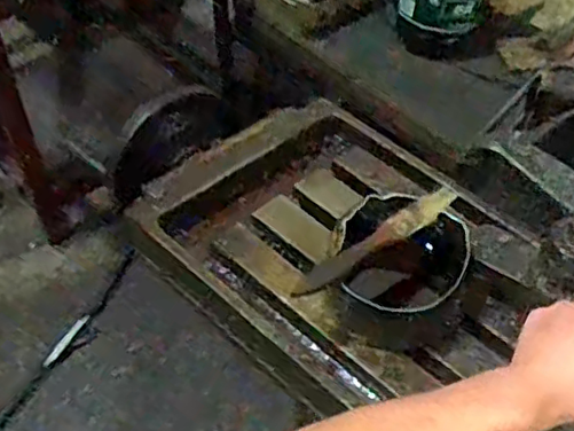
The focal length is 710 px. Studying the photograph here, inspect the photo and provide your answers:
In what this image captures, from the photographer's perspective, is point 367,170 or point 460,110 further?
point 460,110

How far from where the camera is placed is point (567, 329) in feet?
1.44

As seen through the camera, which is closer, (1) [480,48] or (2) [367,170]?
(2) [367,170]

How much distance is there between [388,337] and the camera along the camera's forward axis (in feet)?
1.71

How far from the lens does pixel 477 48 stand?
155.3cm

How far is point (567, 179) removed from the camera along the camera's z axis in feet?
2.02

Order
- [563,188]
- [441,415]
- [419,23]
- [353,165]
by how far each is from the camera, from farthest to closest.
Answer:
1. [419,23]
2. [353,165]
3. [563,188]
4. [441,415]

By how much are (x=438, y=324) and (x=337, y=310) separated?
78 millimetres

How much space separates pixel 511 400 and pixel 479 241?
0.18 m

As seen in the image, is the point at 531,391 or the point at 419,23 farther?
the point at 419,23

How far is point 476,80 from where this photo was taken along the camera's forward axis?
1.58 meters

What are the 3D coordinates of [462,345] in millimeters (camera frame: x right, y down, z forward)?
(135, 101, 538)

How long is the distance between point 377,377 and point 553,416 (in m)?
0.15

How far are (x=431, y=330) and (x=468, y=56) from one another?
115.4cm

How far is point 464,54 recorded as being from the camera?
1.56 m

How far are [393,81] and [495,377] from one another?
4.008 ft

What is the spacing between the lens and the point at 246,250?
0.61 metres

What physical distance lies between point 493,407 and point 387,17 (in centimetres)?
148.3

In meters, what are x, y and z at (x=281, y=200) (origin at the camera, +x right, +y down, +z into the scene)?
(-0.004, -0.013, 0.638)

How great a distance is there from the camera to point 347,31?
1.77 meters

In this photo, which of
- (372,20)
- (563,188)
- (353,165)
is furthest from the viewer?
(372,20)

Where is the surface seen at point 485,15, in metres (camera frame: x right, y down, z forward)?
(0.428, -0.432, 1.526)

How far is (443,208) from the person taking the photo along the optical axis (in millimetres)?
537
